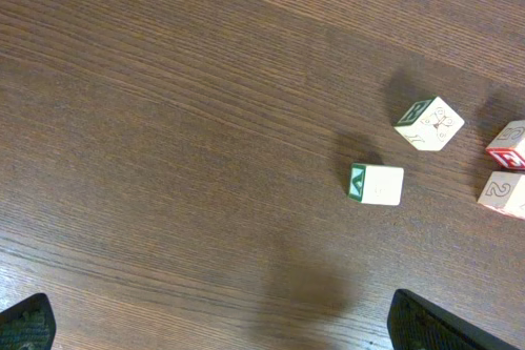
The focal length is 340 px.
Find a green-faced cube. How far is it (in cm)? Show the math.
Position in the image: (378, 184)
Edges: (373, 204), (377, 165)
Apparent size = √((377 - 373)² + (204 - 165)²) = 39 px
Real size ≈ 3.2 cm
Distance = focal length × real size / apparent size = 340 × 3.2 / 39 = 27.9 cm
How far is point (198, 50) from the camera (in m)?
0.282
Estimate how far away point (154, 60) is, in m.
0.282
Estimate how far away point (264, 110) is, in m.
0.289
